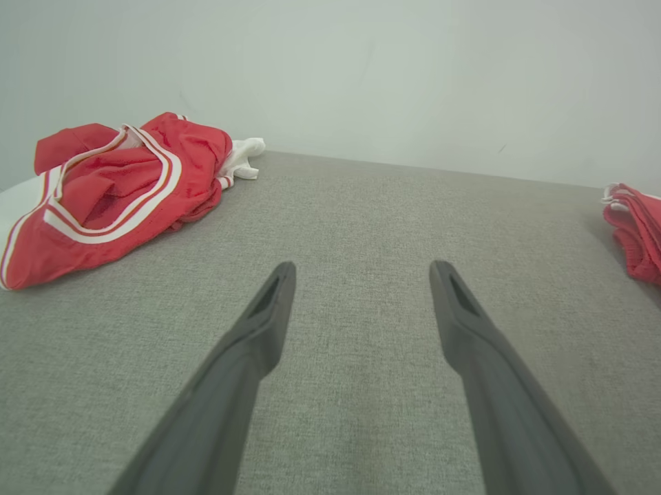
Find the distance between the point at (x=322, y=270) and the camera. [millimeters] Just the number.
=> 263
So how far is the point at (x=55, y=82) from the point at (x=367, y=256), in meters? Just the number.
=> 0.710
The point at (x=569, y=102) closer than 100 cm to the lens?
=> yes
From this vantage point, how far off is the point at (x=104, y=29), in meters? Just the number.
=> 0.585
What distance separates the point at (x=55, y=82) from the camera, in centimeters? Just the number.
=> 63.9
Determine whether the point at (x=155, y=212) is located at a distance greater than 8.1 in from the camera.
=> yes
